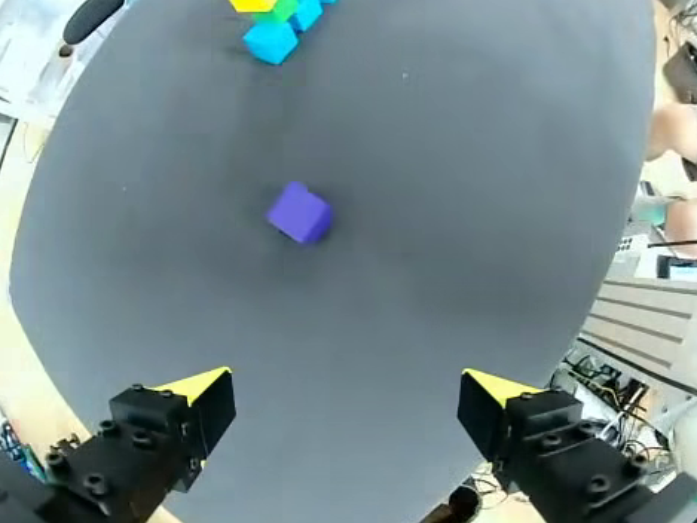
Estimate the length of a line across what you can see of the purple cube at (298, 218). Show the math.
Physical size ≈ 3.1 cm
Edges: (287, 235), (315, 195)
Size in pixels = sqrt((315 - 287)^2 + (235 - 195)^2) = 49 px
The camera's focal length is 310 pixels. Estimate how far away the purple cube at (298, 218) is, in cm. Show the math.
Distance = focal length * physical size / size in pixels = 310 * 3.1 / 49 = 19.6 cm
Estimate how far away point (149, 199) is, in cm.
24.5
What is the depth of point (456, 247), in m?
0.205
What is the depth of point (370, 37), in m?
0.216
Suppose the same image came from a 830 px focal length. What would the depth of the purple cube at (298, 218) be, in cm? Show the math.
Distance = focal length * physical size / size in pixels = 830 * 3.1 / 49 = 52.5 cm
